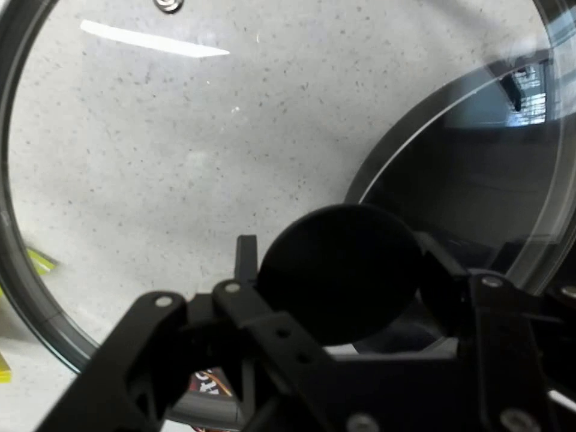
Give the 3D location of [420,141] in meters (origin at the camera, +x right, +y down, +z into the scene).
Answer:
(0.074, -0.042, 0.251)

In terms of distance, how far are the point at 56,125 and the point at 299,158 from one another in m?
0.17

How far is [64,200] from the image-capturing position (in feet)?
1.02

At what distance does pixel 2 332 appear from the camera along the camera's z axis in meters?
0.37

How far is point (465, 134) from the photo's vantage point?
0.811ft

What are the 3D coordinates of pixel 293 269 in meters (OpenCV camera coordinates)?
(0.002, 0.018, 0.148)

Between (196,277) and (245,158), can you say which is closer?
(245,158)

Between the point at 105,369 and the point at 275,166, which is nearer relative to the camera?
the point at 105,369

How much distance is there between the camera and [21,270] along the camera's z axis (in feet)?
0.62

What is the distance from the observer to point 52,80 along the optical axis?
10.55 inches

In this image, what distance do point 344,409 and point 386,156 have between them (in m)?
0.20

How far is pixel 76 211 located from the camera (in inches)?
12.48

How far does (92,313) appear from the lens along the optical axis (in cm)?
36.8

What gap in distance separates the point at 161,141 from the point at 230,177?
55 mm

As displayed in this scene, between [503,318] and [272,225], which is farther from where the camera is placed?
[272,225]

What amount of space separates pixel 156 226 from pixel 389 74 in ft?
0.65

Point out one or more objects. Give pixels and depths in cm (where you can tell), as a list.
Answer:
- black knob (340, 270): 15.0 cm
- silver-rimmed glass lid (177, 180)

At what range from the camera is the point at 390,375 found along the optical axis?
0.09 metres
